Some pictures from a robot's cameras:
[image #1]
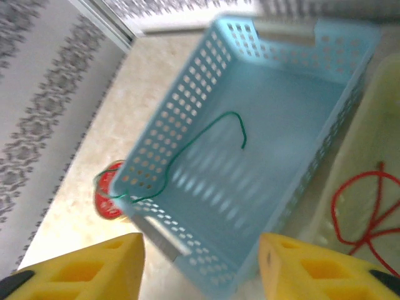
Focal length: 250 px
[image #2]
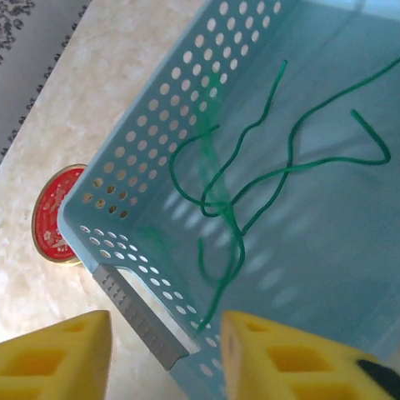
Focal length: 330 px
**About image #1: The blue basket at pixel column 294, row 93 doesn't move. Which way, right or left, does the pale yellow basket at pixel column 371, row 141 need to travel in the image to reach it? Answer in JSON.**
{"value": "left"}

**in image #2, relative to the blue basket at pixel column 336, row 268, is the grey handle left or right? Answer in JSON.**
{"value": "left"}

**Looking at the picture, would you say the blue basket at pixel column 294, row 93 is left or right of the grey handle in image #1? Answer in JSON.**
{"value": "right"}

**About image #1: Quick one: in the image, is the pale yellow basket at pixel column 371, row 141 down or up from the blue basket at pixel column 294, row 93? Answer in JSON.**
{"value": "down"}

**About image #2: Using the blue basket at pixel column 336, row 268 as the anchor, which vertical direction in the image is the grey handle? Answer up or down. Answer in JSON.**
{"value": "down"}

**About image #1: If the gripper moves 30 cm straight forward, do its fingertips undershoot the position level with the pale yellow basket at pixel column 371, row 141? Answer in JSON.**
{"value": false}

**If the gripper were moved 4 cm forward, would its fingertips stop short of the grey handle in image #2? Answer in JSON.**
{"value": true}

